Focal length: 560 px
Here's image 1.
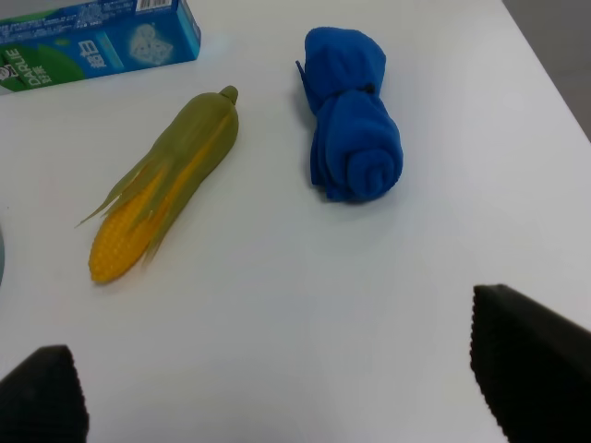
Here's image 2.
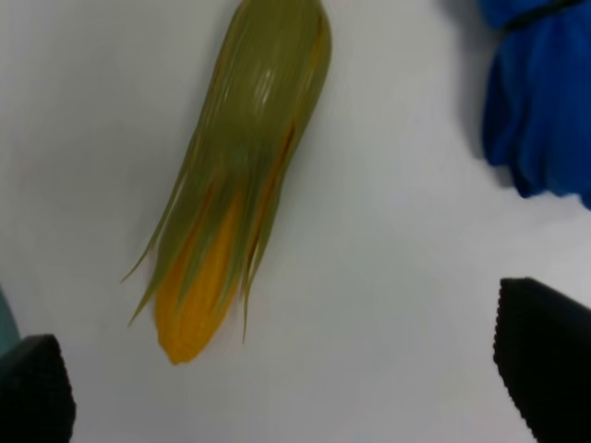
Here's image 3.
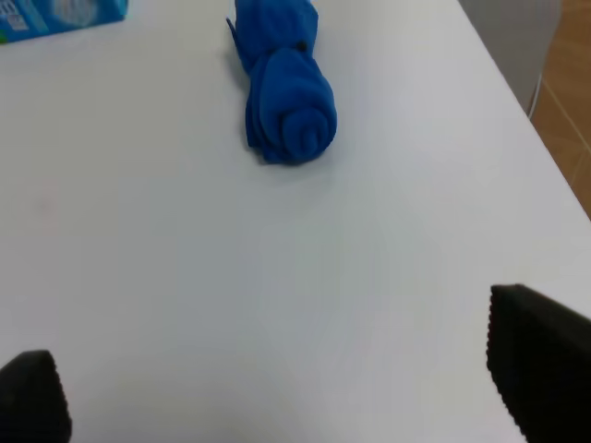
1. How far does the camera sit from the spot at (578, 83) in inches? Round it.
55 inches
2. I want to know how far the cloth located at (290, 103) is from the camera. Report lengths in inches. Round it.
15 inches
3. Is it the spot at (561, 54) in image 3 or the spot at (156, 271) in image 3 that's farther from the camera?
the spot at (561, 54) in image 3
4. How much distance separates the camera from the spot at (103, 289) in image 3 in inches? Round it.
15 inches
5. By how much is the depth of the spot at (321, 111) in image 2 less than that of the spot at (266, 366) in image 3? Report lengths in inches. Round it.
3 inches
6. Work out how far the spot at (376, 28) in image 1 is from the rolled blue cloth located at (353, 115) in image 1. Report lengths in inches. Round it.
7 inches
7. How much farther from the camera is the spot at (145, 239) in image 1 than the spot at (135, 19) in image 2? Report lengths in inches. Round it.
5 inches
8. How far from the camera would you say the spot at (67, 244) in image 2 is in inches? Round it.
11 inches
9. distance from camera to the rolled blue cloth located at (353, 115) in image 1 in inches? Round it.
16 inches
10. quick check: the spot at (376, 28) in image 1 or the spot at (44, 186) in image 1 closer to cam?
the spot at (44, 186) in image 1
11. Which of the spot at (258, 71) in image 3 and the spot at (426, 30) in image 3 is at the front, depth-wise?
the spot at (258, 71) in image 3
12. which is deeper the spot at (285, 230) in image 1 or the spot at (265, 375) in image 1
the spot at (285, 230) in image 1
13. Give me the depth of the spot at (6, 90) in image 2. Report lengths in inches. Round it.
11 inches
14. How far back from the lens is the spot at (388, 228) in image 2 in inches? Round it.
10 inches
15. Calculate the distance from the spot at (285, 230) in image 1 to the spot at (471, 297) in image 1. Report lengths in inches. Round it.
5 inches
